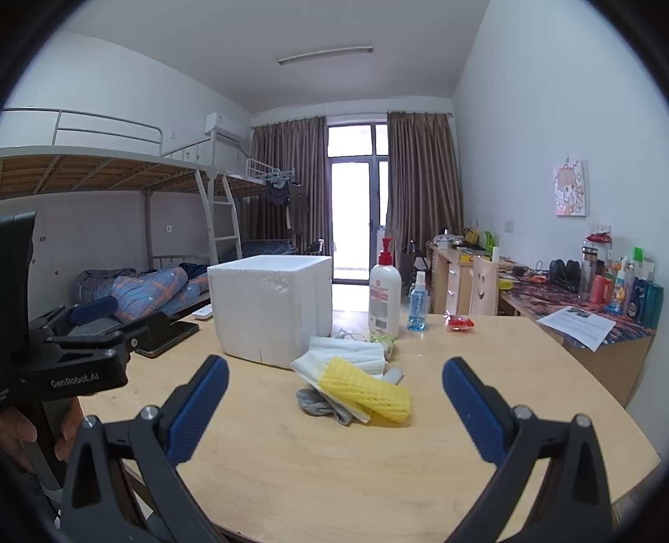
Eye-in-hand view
**Question:** Work out how far the spot at pixel (228, 450) is from the camera's viewpoint. Tell me briefly.
**Answer:** That's 21.2 centimeters.

**Question:** Distance from the spot at pixel (273, 354) to the spot at pixel (400, 494)? Tell me briefly.
**Answer:** I'd say 27.8 centimeters.

**Question:** What is the direct line distance between the spot at pixel (449, 188) and the spot at pixel (312, 172)? Tell me briefly.
**Answer:** Close to 201.3 centimeters.

**Question:** Could you work out the distance between the spot at pixel (228, 450) and the spot at pixel (428, 329)? Tell me briefly.
**Answer:** Around 45.2 centimeters, point to point.

**Question:** Give the depth of the spot at pixel (273, 354) relative to the camera. Tell me briefly.
**Answer:** The depth is 38.2 centimeters.

**Question:** Who's farther from the camera here, the spot at pixel (428, 329) or the spot at pixel (525, 224)? Tell me briefly.
**Answer:** The spot at pixel (525, 224), it's more distant.

